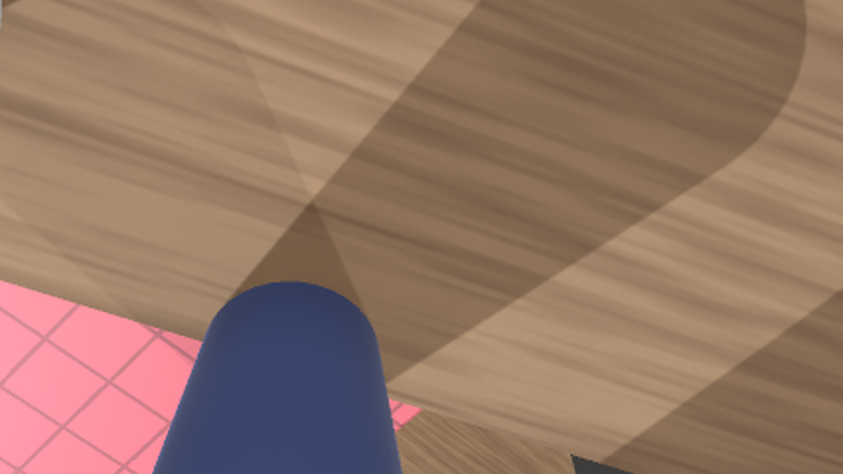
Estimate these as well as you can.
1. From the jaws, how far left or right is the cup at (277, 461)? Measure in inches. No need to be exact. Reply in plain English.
The off-center distance of the cup at (277, 461) from the gripper centerline is 1 in to the left.
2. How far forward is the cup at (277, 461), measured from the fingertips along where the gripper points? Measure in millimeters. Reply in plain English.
Along the gripper's pointing direction, the cup at (277, 461) lies ahead of the fingertips by 81 mm.
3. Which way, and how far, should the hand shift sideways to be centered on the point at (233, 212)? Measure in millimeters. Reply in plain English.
The TCP must translate sideways to align with the point at (233, 212), by 38 mm to the left.
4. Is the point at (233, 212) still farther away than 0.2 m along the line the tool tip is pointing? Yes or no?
no
